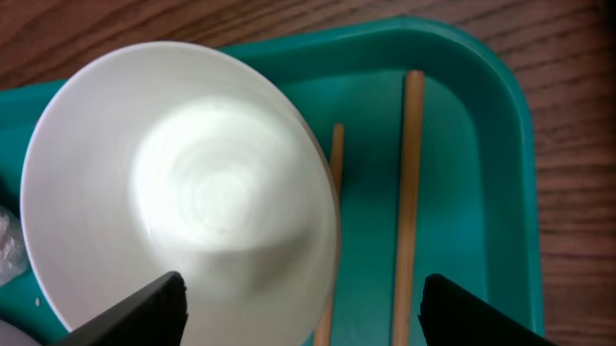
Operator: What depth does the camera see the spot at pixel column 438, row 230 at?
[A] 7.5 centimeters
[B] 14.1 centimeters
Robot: [B]
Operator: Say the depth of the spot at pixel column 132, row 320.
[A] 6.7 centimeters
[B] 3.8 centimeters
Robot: [A]
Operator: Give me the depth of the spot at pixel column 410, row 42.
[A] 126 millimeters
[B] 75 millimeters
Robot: [A]
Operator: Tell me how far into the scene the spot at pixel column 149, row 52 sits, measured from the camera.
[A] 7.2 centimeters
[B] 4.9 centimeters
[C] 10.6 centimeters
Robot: [C]
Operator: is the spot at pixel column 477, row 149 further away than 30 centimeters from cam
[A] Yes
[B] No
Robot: [B]
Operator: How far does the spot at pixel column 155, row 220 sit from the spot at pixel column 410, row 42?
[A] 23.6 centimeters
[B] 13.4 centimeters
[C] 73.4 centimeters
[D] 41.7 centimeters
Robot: [B]
